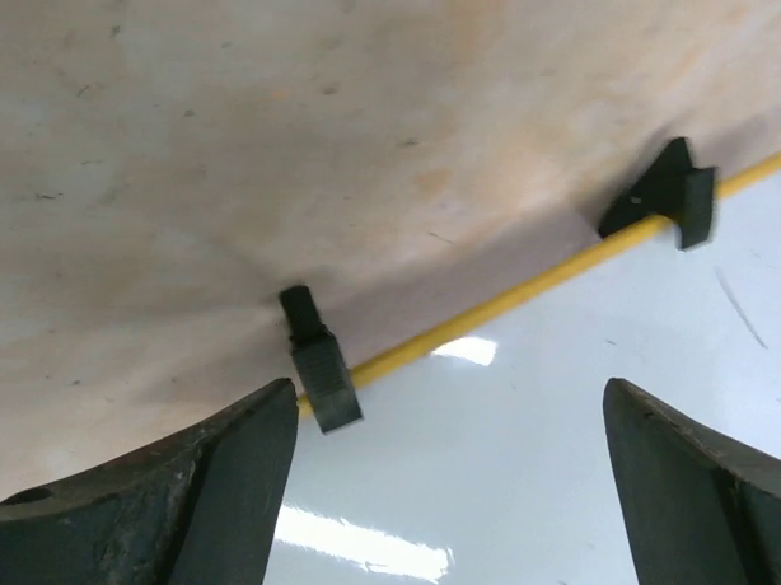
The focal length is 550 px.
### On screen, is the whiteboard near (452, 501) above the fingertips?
no

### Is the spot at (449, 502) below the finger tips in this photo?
yes

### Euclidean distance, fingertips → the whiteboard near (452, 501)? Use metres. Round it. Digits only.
0.07

